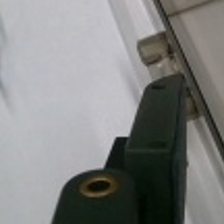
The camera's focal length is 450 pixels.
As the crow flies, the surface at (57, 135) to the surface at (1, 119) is 2.3 centimeters.
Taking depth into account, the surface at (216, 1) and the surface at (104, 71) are 5.6 centimeters apart.
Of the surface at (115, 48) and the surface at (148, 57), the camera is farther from the surface at (115, 48).
